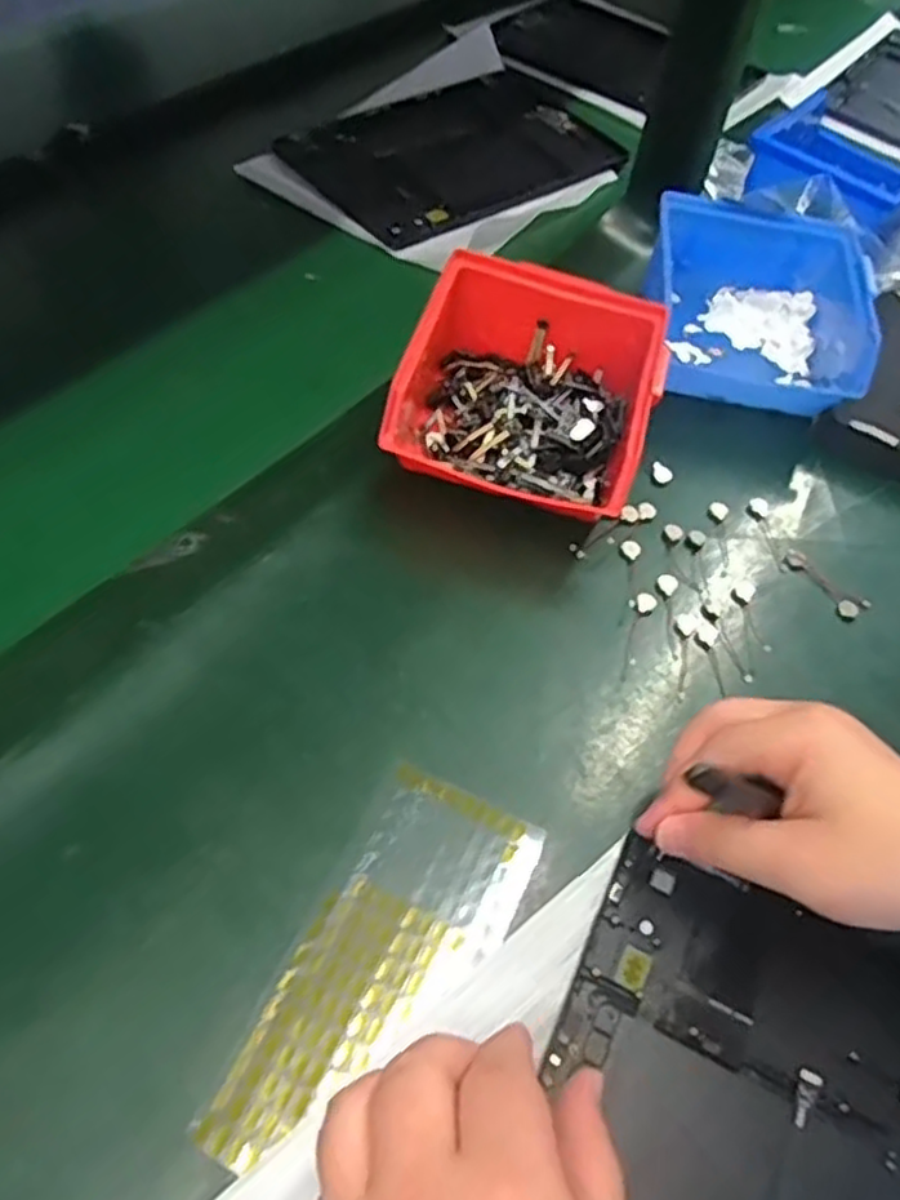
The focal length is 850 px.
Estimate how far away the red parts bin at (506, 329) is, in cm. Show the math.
Opposite edges: (405, 349), (650, 421)
True size ≈ 13.4 cm
Size in pixels = √((650 - 405)² + (421 - 349)²) = 255 px
Depth = focal length · true size / size in pixels = 850 · 13.4 / 255 = 44.7 cm
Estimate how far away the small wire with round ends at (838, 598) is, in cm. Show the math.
Opposite edges: (782, 558), (861, 615)
True size ≈ 5.0 cm
Size in pixels = √((861 - 782)² + (615 - 558)²) = 97 px
Depth = focal length · true size / size in pixels = 850 · 5.0 / 97 = 43.8 cm
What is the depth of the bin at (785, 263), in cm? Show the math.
Opposite edges: (644, 289), (876, 289)
True size ≈ 13.9 cm
Size in pixels = 876 - 644 = 232 px
Depth = focal length · true size / size in pixels = 850 · 13.9 / 232 = 50.9 cm
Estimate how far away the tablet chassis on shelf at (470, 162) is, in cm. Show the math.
Opposite edges: (273, 146), (625, 157)
True size ≈ 27.0 cm
Size in pixels = √((625 - 273)² + (157 - 146)²) = 352 px
Depth = focal length · true size / size in pixels = 850 · 27.0 / 352 = 65.2 cm
